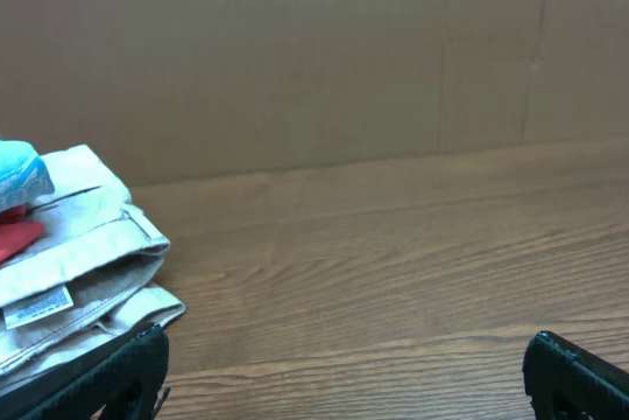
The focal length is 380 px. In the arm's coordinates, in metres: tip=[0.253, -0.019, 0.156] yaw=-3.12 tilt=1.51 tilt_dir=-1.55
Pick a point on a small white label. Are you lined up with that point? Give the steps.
Small white label: pixel (49, 302)
Spot straight below the gripper: below the picture
Offset right in the picture ~ -0.213 m
Offset up in the picture ~ 0.128 m
Picture right, in the arm's axes = (cos(yaw), sin(yaw)) = (cos(-3.12), sin(-3.12)) = (-1.000, -0.022)
Picture up, in the arm's axes = (-sin(yaw), cos(yaw)) = (0.022, -1.000)
Move = offset right * picture right + offset up * picture up = -0.213 * (-1.000, -0.022) + 0.128 * (0.022, -1.000) = (0.216, -0.123) m
Target = tip + move = (0.253, -0.019) + (0.216, -0.123) = (0.469, -0.142) m
Distance to move = sqrt(0.216**2 + (-0.123)**2) = 0.249 m
Lined up (within 0.02 m)? 0.249 >= 0.02, so no
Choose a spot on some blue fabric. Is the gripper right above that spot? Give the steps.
Blue fabric: pixel (13, 179)
Spot straight below the gripper: below the picture
Offset right in the picture ~ -0.230 m
Offset up in the picture ~ 0.166 m
Picture right, in the arm's axes = (cos(yaw), sin(yaw)) = (cos(-3.12), sin(-3.12)) = (-1.000, -0.022)
Picture up, in the arm's axes = (-sin(yaw), cos(yaw)) = (0.022, -1.000)
Move = offset right * picture right + offset up * picture up = -0.230 * (-1.000, -0.022) + 0.166 * (0.022, -1.000) = (0.234, -0.161) m
Target = tip + move = (0.253, -0.019) + (0.234, -0.161) = (0.487, -0.180) m
Distance to move = sqrt(0.234**2 + (-0.161)**2) = 0.284 m
Lined up (within 0.02 m)? 0.284 >= 0.02, so no
